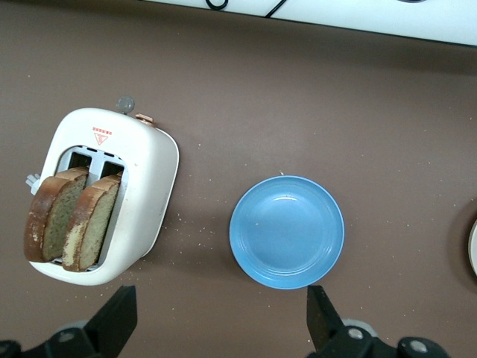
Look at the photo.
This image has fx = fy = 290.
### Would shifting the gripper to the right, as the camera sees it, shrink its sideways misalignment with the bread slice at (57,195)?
no

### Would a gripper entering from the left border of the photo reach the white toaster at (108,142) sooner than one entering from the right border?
yes

